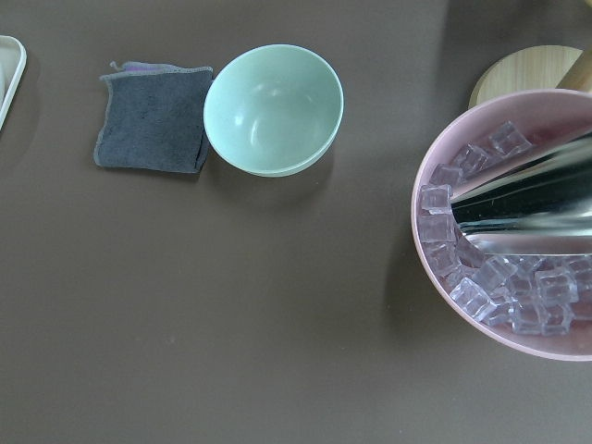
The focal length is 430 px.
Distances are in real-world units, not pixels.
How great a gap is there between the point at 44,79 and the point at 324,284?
1.386 feet

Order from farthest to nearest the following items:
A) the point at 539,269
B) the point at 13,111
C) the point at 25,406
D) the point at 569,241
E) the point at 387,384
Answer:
the point at 13,111, the point at 25,406, the point at 387,384, the point at 539,269, the point at 569,241

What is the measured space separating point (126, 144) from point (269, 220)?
7.18 inches

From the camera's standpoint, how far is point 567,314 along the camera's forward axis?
32.1cm

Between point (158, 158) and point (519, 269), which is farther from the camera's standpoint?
point (158, 158)

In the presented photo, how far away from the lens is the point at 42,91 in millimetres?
517

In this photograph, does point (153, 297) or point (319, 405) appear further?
point (153, 297)

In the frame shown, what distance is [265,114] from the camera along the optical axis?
0.444 metres

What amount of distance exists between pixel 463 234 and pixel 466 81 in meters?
0.191

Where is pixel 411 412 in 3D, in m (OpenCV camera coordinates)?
(0.098, 0.165, 0.369)

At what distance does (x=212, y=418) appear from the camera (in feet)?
1.287

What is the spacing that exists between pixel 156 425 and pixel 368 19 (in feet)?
1.538

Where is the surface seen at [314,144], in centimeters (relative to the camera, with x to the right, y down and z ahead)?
(1.8, -7.5, 42.1)

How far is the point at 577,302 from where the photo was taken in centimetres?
32.0

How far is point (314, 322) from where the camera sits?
400 mm

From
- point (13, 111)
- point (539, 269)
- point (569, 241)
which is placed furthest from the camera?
point (13, 111)

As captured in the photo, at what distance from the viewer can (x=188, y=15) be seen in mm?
512

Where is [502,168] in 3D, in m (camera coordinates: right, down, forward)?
(0.158, -0.040, 0.328)

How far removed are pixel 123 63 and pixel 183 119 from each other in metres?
0.121

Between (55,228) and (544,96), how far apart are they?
0.485 m

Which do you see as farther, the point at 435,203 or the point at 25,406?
the point at 25,406

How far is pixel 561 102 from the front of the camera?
12.80 inches

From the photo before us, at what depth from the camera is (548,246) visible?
0.313 m
